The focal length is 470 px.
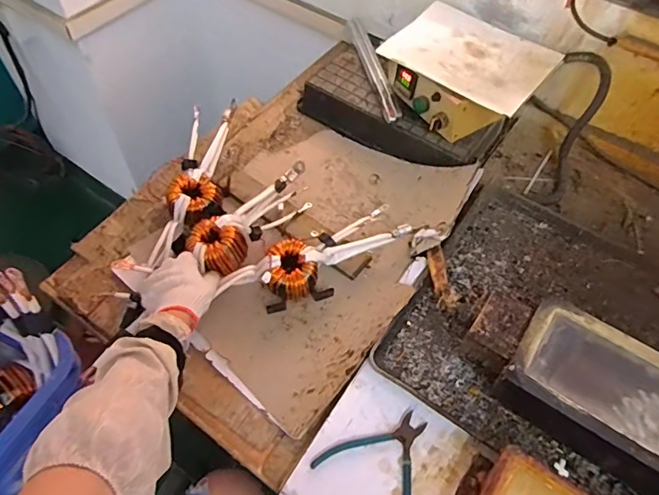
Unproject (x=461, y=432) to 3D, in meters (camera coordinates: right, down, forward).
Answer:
(0.167, 0.235, 0.600)

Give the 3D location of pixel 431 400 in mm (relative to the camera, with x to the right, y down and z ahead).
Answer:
(133, 199, 616)

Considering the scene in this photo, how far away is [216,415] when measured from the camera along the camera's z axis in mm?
627

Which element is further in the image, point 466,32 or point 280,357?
point 466,32

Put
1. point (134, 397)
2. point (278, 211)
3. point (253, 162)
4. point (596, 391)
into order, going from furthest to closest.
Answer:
point (253, 162) → point (278, 211) → point (596, 391) → point (134, 397)

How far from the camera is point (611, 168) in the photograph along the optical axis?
2.955ft

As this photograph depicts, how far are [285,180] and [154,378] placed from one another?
436mm

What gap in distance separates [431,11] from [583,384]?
694mm

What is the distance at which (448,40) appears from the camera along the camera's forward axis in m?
0.843

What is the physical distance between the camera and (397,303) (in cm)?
68.6

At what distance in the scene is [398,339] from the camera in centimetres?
66.5

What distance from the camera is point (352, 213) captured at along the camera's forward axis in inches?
32.57

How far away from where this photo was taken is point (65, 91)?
50.96 inches

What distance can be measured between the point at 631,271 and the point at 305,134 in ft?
2.012

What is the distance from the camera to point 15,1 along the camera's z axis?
1013 mm

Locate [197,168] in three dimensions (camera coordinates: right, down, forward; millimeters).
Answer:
(-219, -130, 783)

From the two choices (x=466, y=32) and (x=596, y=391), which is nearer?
(x=596, y=391)

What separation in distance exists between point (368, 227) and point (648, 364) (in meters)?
0.422

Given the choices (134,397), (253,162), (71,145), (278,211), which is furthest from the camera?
(71,145)

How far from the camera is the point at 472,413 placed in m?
0.608

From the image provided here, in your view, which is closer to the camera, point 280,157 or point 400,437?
point 400,437

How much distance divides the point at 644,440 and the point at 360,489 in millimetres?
317

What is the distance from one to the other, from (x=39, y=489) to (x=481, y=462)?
47.2cm
